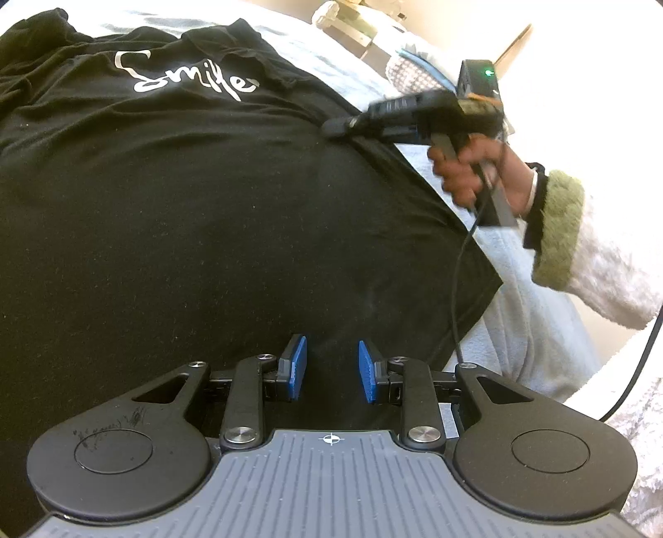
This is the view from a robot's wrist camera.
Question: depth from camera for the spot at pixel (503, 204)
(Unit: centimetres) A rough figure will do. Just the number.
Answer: 25

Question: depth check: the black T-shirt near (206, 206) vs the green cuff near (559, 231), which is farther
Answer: green cuff

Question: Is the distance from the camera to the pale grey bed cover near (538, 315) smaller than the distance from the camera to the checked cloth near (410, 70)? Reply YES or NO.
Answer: YES

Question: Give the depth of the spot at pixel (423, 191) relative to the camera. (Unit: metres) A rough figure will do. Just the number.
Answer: 0.35

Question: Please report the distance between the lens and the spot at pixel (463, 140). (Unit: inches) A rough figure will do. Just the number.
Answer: 9

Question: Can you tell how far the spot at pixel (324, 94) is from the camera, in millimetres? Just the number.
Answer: 349

